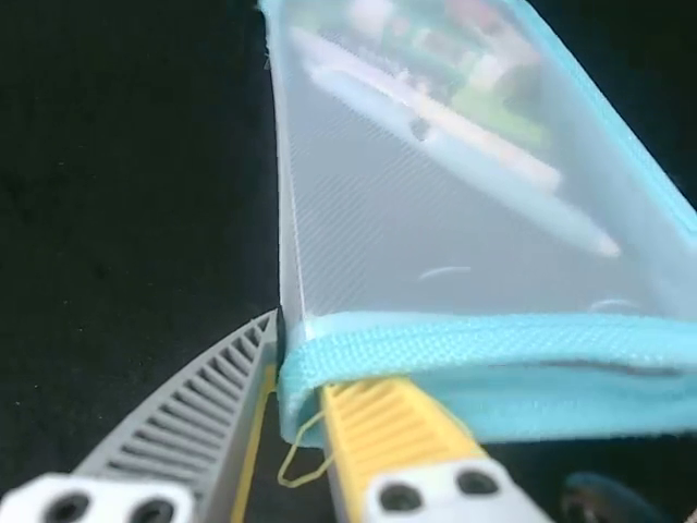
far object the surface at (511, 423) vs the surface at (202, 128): The surface at (202, 128)
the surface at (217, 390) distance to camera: 0.103 m
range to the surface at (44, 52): 0.261 m
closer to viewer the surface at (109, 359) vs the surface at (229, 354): The surface at (229, 354)
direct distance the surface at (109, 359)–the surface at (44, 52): 0.165 m
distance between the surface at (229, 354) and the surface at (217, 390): 0.016 m
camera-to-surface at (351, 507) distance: 0.079 m
